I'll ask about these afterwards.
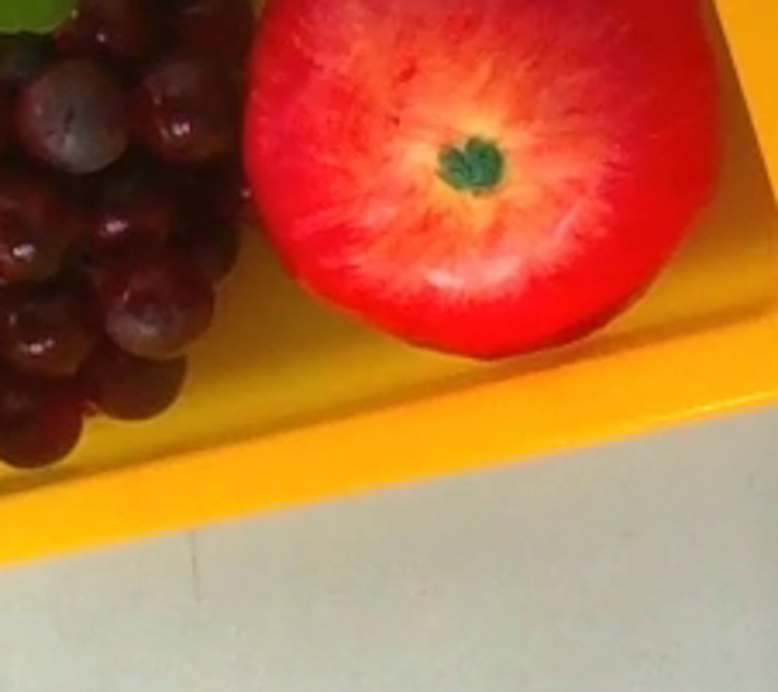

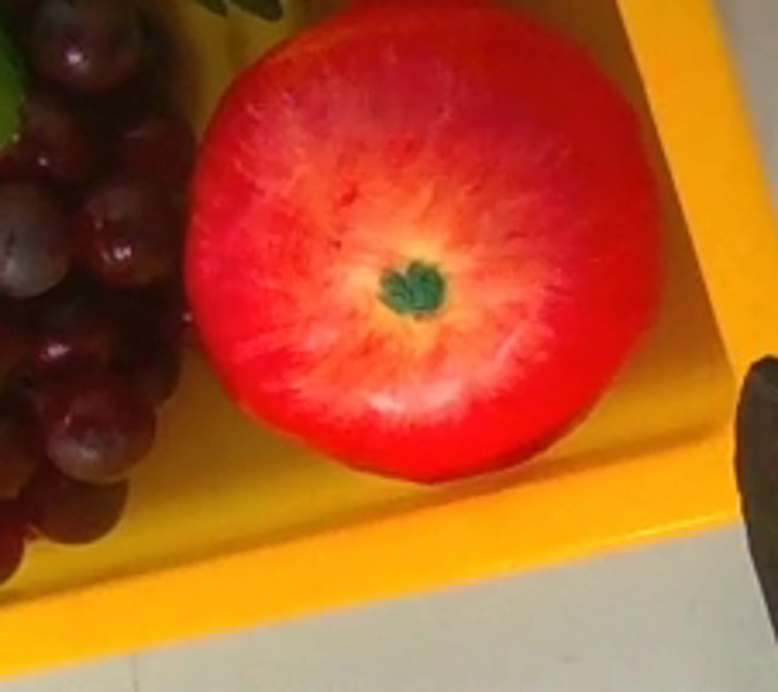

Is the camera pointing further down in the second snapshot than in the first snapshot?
No
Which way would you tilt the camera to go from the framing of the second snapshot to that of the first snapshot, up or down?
Down
